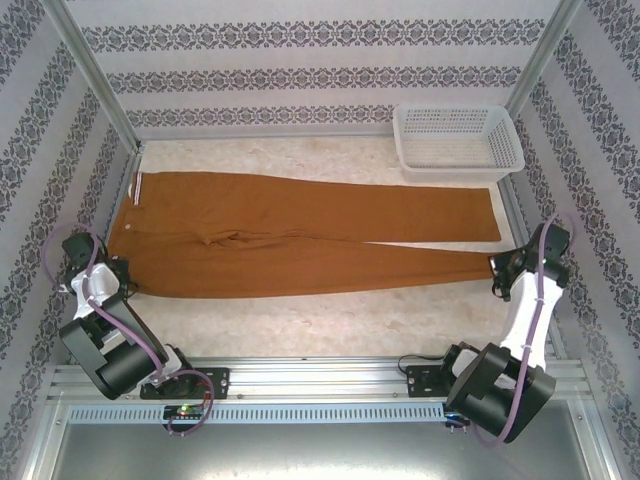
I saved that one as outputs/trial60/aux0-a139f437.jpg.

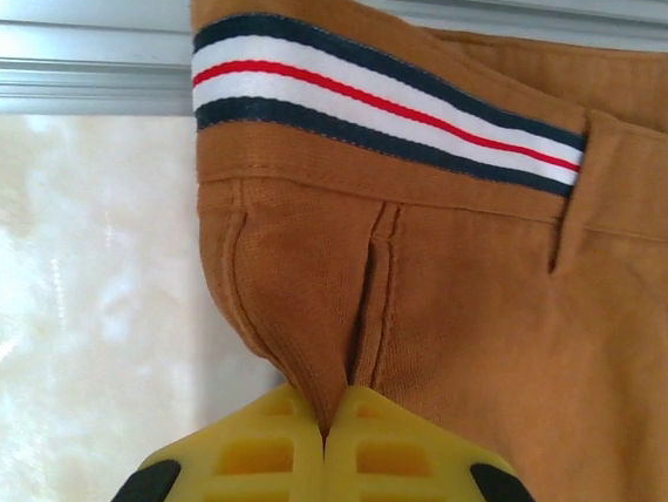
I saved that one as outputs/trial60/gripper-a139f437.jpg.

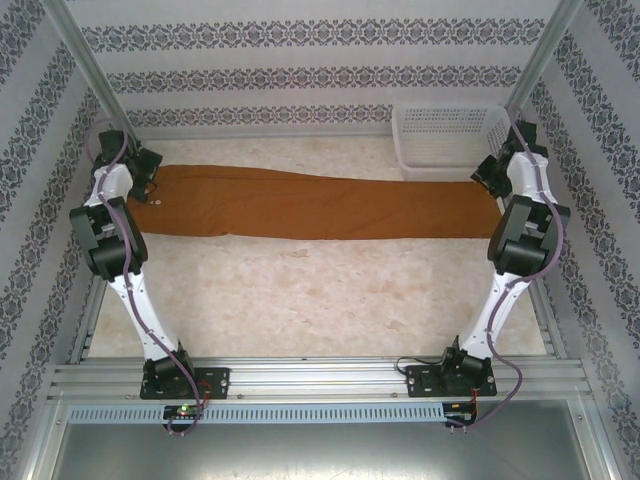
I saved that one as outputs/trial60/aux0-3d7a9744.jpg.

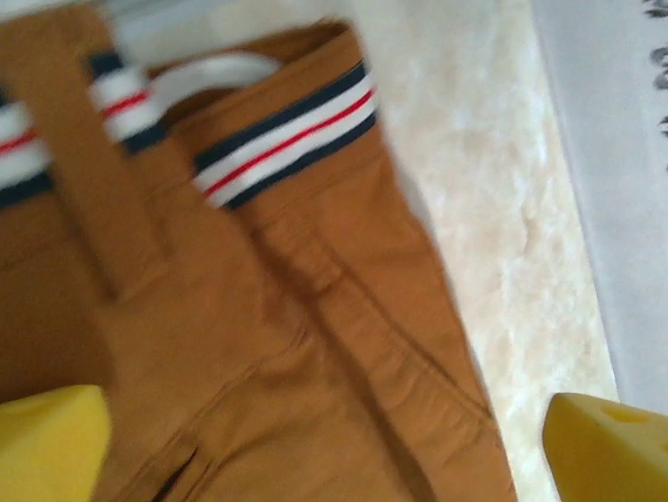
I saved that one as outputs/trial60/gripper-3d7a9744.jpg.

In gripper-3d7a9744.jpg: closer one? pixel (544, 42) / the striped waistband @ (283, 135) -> striped waistband @ (283, 135)
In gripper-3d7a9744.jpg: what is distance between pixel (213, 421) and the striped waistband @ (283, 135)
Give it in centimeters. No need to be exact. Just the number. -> 9
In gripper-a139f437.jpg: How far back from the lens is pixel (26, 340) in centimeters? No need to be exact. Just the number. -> 12
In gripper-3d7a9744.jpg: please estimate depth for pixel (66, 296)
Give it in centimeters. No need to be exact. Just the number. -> 11
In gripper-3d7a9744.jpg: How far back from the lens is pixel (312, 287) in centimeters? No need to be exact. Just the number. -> 16
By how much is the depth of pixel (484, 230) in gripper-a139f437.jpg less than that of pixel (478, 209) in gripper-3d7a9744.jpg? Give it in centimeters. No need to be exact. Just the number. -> 5
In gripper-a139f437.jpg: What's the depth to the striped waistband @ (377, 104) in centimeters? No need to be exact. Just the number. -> 13
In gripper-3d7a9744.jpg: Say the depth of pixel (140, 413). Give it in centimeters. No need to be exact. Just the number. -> 12
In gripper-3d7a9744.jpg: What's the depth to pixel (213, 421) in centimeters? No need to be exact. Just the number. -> 14
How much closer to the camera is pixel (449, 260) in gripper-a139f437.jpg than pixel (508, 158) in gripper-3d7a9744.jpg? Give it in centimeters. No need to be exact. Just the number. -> 7
